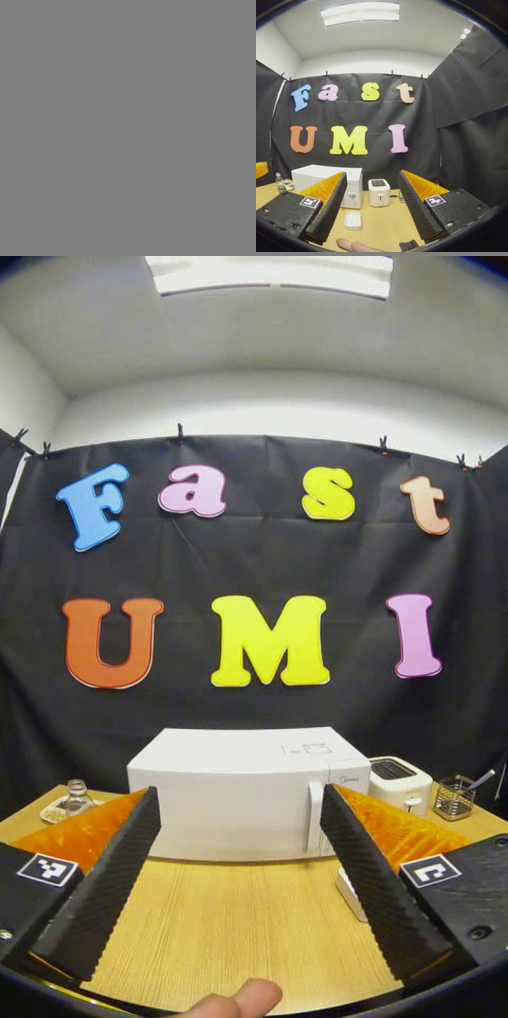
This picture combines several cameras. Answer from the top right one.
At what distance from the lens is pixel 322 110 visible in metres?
1.037

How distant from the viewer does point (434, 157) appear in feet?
3.301

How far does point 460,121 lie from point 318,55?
281.5 centimetres

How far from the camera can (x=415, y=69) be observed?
170.1cm

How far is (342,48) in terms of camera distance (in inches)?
67.88

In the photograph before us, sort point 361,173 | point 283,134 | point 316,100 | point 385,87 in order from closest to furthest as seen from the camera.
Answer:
1. point 361,173
2. point 283,134
3. point 316,100
4. point 385,87

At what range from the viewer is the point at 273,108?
2.585ft

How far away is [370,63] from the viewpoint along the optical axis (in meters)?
1.658

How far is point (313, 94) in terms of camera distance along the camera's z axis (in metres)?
1.052

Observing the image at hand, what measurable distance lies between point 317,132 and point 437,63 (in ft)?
8.736

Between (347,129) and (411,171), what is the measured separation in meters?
0.781

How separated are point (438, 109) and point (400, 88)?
49.6 centimetres

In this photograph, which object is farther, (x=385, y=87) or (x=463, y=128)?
(x=385, y=87)

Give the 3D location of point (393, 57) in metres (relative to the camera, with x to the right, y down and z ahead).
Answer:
(0.266, -1.472, 1.763)

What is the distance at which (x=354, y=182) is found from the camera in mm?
505

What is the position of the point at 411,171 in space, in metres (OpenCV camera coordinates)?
(0.300, 0.489, 0.987)

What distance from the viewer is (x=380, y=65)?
1.655 m

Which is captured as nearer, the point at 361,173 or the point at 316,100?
the point at 361,173

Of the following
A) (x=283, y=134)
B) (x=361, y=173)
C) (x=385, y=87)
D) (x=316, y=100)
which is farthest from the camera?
(x=385, y=87)

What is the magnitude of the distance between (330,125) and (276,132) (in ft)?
2.036

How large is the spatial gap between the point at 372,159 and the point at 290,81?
1.490 meters

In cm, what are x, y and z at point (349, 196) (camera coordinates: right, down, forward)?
(-16.3, 43.6, 47.7)

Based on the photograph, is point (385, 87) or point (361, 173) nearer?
point (361, 173)
